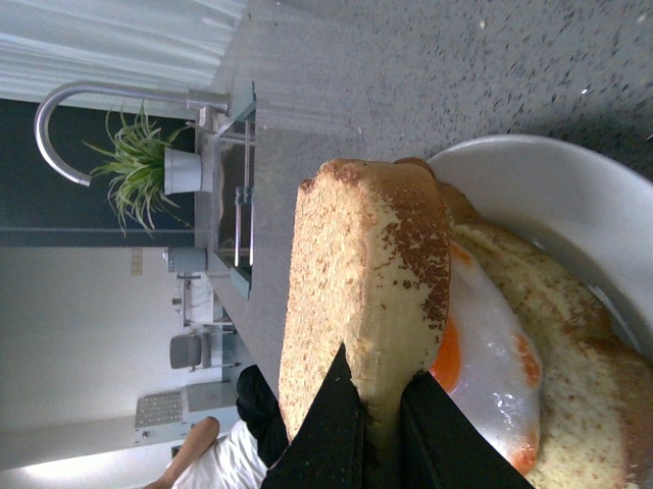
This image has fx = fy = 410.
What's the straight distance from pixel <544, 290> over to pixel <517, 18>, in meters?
0.118 meters
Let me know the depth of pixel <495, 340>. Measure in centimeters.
13.7 centimeters
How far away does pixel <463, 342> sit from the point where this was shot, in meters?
0.148 meters
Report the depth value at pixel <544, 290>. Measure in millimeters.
128 millimeters
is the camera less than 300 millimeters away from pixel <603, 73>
yes
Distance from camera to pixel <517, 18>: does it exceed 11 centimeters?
yes
